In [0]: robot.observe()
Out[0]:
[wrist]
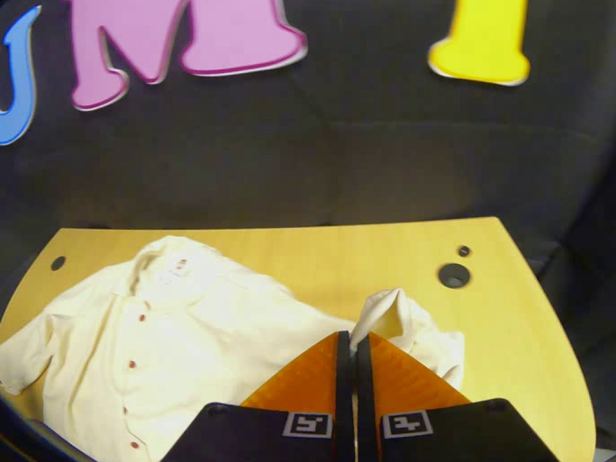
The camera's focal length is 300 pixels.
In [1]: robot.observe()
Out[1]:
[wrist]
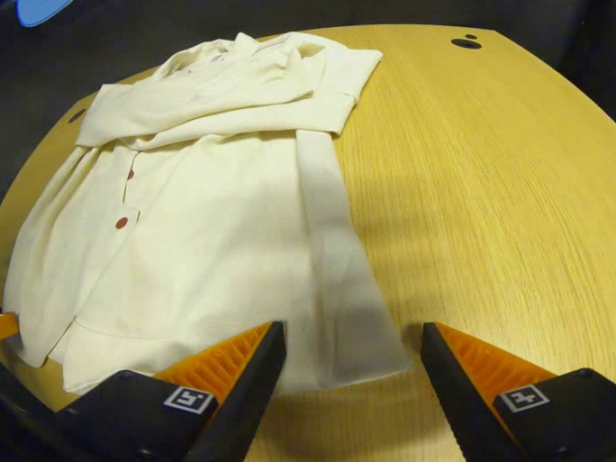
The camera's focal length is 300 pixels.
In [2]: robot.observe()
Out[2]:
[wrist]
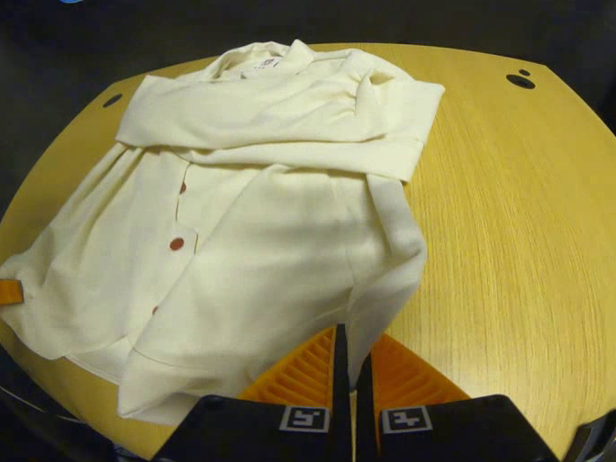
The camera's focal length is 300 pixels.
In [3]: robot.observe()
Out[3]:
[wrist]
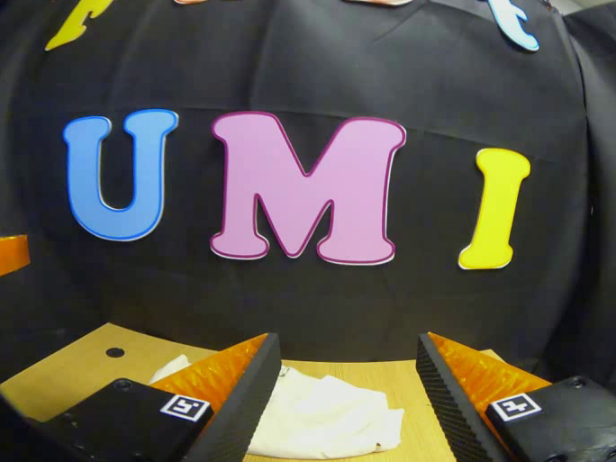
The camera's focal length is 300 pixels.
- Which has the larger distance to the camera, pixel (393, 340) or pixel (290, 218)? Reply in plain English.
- Between pixel (393, 340) and pixel (290, 218), the more distant from the lens is pixel (393, 340).
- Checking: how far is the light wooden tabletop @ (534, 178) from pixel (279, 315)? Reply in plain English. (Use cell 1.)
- The 3D distance between the light wooden tabletop @ (534, 178) and pixel (279, 315) comes to 23.7 cm.
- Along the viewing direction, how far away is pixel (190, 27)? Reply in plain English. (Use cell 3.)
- The z-distance from the camera to pixel (190, 27) is 47.0 cm.
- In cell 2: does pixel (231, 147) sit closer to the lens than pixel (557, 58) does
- Yes
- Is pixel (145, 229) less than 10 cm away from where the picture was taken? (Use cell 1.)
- No
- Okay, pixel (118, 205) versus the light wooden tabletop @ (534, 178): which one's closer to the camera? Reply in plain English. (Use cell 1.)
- Of pixel (118, 205) and the light wooden tabletop @ (534, 178), the lower depth value goes to the light wooden tabletop @ (534, 178).
